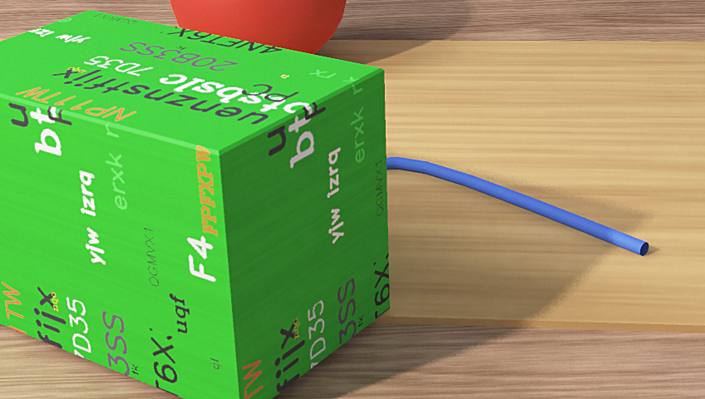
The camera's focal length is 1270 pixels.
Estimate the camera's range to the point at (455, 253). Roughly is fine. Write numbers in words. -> Seventeen inches
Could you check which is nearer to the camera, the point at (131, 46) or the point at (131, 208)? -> The point at (131, 208)
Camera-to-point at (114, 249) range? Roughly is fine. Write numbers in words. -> Thirteen inches
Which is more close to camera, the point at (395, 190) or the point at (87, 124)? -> The point at (87, 124)
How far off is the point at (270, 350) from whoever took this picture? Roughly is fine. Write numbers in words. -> Thirteen inches
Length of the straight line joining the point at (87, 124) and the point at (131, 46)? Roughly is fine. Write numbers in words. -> Two inches
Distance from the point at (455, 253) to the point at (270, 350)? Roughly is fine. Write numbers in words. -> Four inches
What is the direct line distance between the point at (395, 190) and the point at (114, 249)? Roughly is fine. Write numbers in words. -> Six inches
